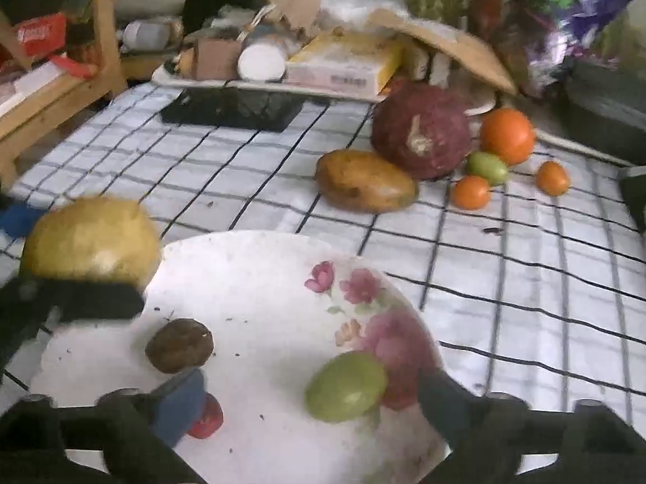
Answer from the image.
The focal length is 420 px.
- Of the small green oval fruit seen at (351, 381) and the brown oval fruit seen at (354, 179), which is physically wider?
- The brown oval fruit
- Tell me: right or left, which way does the dark red round vegetable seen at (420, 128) have to move to be centred across the width of the photo?
- Left
- Horizontal direction for moving the brown oval fruit seen at (354, 179) to the small dark brown round fruit seen at (183, 343)? (left/right)
- Left
